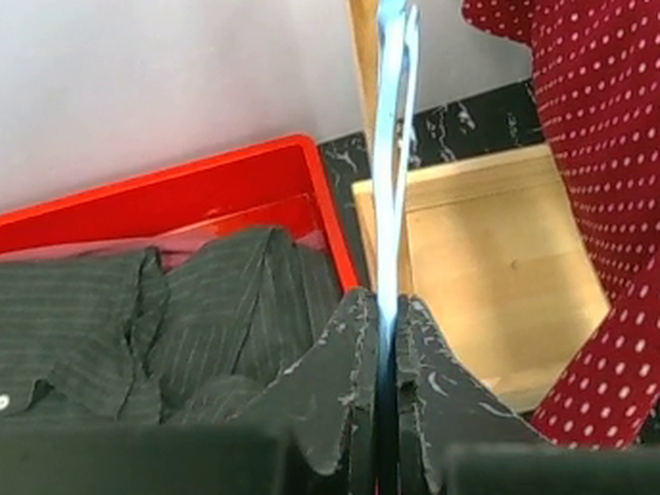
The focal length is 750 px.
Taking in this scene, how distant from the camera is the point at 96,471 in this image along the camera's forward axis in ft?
0.114

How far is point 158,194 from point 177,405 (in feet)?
0.703

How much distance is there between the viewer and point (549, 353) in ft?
2.128

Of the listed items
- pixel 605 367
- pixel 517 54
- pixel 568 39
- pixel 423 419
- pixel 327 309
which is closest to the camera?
pixel 423 419

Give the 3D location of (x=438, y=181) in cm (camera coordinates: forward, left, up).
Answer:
(74.2, -10.9, 6.7)

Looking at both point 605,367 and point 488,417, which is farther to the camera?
point 605,367

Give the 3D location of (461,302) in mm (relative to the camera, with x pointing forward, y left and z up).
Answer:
(691, -123, -50)

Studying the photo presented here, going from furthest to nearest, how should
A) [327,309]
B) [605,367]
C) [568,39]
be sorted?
[327,309] > [568,39] > [605,367]

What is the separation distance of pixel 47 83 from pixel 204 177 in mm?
161

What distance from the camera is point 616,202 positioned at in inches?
16.41

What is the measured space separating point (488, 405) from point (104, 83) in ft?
2.103

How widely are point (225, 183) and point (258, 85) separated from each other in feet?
0.331

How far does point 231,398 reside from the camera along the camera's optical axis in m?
0.592

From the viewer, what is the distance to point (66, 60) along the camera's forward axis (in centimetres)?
64.2

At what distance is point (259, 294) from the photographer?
0.663 metres

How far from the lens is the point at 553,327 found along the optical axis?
66.3cm

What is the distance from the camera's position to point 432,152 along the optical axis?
0.797 meters

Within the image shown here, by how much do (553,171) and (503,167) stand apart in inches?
2.10

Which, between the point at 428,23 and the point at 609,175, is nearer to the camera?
the point at 609,175

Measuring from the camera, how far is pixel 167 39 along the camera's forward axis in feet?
2.140

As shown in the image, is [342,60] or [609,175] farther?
[342,60]

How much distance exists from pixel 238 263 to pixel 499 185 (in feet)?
0.896

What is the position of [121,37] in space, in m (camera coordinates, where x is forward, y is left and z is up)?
(0.638, 0.173, 0.177)
